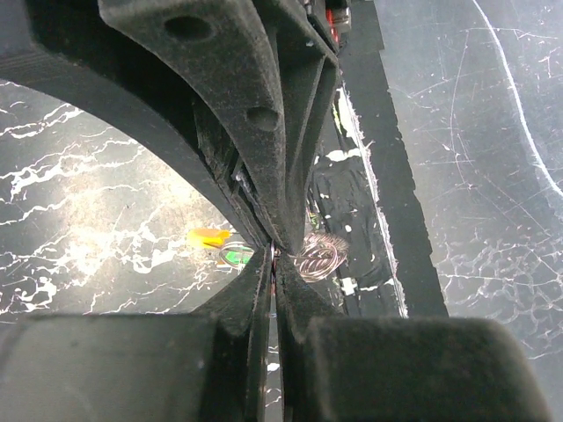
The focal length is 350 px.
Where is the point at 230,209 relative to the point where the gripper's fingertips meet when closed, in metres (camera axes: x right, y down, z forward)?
(-0.014, -0.020, -0.024)

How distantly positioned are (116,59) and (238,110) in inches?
1.13

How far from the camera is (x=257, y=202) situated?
0.416 ft

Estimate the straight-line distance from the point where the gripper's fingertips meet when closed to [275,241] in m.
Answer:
0.013

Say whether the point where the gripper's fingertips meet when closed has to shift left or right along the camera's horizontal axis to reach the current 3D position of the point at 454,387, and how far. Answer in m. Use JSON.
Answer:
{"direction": "right", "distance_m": 0.017}

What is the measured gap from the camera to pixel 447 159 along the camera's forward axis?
427mm

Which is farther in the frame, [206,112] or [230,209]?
[230,209]

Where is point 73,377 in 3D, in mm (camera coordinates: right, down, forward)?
(-18, 15, 30)

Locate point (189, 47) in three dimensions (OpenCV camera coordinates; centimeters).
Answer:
(-1.5, -3.0, 6.1)

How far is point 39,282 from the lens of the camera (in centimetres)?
39.4

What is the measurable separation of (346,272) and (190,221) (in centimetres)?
19.6

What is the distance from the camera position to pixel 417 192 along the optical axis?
423 millimetres

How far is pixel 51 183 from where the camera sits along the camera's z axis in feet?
1.304

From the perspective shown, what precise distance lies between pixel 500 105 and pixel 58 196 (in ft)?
1.815

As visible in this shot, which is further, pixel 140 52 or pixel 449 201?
pixel 449 201

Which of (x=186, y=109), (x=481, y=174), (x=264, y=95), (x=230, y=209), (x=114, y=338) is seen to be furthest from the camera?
(x=481, y=174)

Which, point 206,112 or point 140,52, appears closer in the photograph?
point 140,52

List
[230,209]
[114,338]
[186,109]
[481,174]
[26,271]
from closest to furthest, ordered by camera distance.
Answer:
[114,338], [186,109], [230,209], [26,271], [481,174]

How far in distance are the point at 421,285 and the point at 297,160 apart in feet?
1.141

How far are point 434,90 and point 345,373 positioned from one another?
47.2 cm

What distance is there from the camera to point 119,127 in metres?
0.093

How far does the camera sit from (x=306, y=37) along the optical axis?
9.3 cm

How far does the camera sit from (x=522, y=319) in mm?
429

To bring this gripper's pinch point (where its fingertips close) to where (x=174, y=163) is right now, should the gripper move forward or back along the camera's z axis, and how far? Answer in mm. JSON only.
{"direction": "back", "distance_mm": 41}

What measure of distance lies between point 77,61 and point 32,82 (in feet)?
0.045

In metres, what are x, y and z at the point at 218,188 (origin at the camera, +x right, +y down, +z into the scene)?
(-0.019, -0.008, 0.116)

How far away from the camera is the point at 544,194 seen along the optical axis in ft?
1.432
